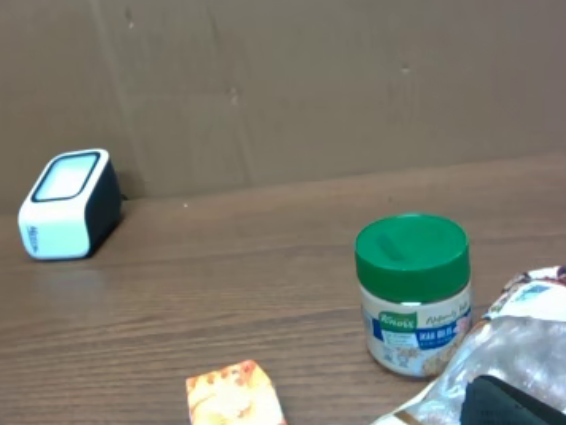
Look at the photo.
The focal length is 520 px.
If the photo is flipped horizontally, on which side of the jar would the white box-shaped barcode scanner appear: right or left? right
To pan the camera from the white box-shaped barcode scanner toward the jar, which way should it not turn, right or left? left
